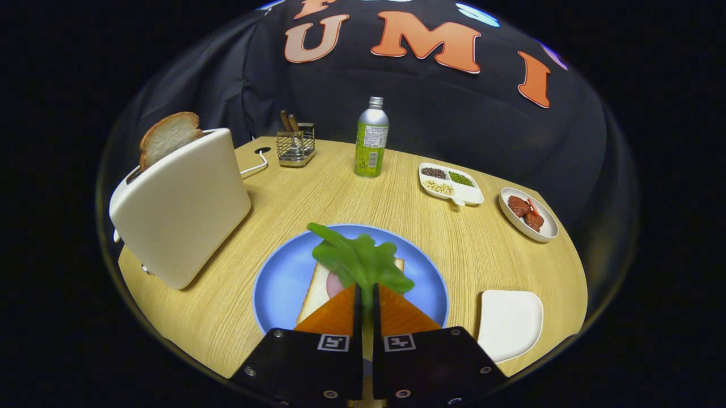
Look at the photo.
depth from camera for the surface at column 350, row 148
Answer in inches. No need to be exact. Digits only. 22
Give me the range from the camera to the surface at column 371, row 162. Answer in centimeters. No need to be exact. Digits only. 39
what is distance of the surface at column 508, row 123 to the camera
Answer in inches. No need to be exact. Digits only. 17
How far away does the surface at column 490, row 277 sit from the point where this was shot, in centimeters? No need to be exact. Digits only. 22
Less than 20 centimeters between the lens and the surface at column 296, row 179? No
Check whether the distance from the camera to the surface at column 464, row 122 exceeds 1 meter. No
